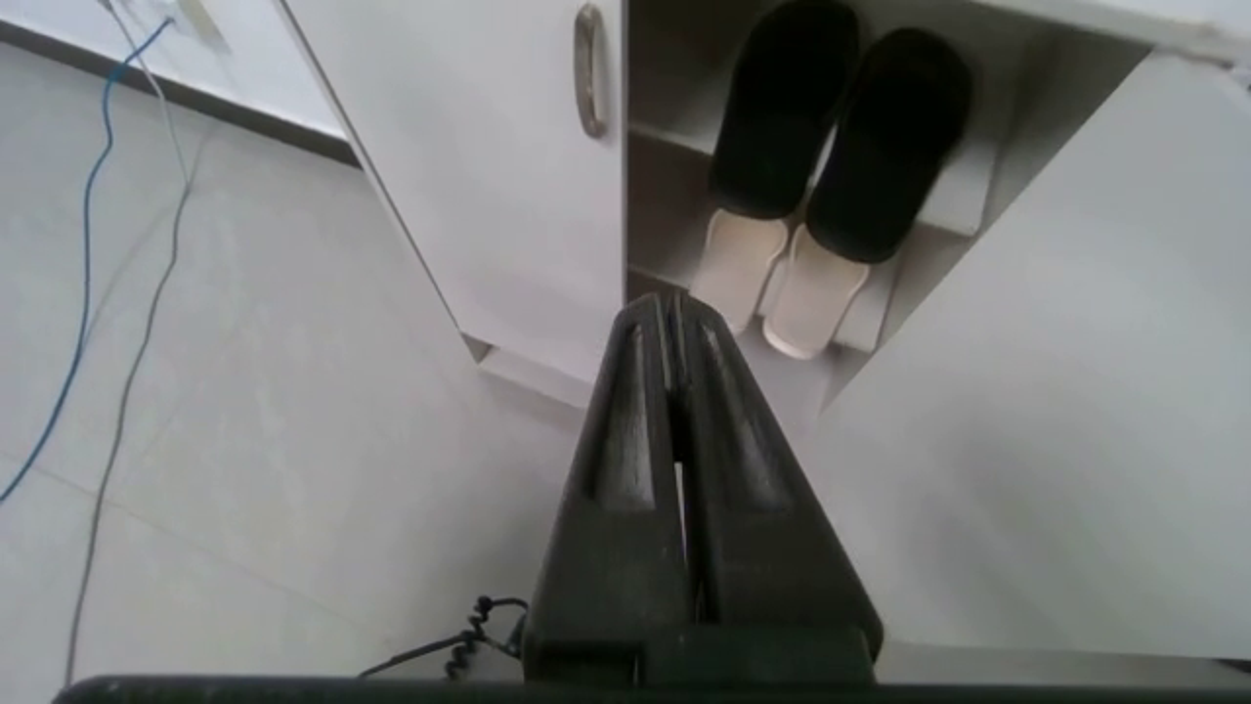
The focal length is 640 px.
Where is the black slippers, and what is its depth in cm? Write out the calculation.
Position in the image: (886, 157)
Edge pixels: (720, 134), (914, 217)
Size in the image = √((914 - 720)² + (217 - 134)²) = 211 px
True size ≈ 17.4 cm
Distance = focal length × true size / size in the image = 640 × 17.4 / 211 = 52.8 cm
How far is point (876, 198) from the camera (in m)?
0.528
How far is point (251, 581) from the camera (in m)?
1.074
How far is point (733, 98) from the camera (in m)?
0.557
